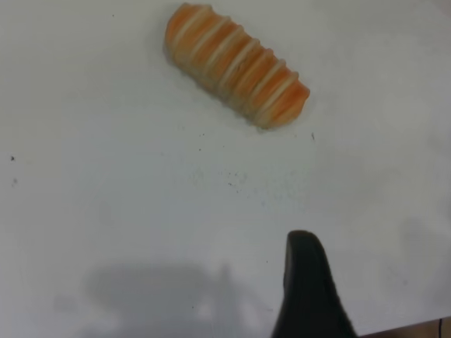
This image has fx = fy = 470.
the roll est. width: 2.5 inches
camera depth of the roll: 16.2 inches
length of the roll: 5.7 inches
